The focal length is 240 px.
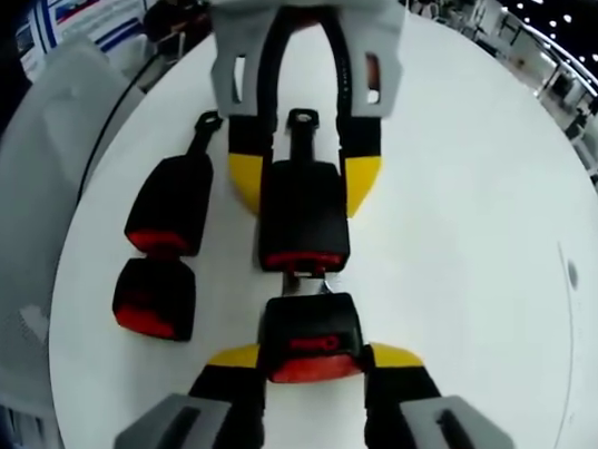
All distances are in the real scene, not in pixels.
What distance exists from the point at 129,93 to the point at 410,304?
1.367 feet

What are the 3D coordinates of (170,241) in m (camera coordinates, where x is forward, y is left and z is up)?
(0.127, 0.077, -0.009)

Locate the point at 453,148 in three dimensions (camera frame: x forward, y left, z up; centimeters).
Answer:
(21.8, -17.5, 9.0)

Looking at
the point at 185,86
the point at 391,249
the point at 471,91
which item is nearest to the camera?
the point at 391,249

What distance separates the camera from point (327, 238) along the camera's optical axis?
4.95 inches

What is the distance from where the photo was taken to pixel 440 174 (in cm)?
19.6

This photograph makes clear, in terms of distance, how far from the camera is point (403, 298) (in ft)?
0.465

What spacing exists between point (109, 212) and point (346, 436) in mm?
256

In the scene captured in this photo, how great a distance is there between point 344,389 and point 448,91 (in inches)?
17.24

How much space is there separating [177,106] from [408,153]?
264mm

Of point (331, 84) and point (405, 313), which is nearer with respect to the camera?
point (405, 313)

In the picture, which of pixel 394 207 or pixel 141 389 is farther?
pixel 394 207

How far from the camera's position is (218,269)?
147 millimetres

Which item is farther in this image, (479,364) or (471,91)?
(471,91)

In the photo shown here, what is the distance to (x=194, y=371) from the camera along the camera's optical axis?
0.115 meters

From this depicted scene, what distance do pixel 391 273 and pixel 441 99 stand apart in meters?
0.300

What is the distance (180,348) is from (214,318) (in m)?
0.032

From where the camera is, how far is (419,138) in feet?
0.715

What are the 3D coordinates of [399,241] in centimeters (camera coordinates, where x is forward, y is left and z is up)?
(16.1, -7.3, -1.1)

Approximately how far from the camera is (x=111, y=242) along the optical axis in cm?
15.1

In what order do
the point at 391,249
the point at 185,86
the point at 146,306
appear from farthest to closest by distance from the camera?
the point at 185,86, the point at 391,249, the point at 146,306

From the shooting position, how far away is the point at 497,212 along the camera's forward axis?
0.182 meters

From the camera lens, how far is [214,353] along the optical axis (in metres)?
0.121
